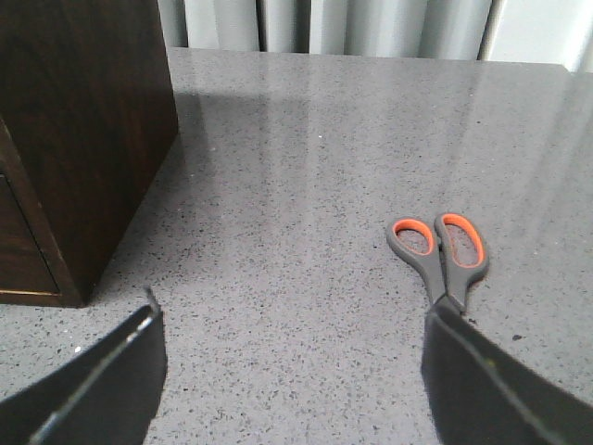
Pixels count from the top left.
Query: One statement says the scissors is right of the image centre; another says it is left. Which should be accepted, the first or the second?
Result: the first
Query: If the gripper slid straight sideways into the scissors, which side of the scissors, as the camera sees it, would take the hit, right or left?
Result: left
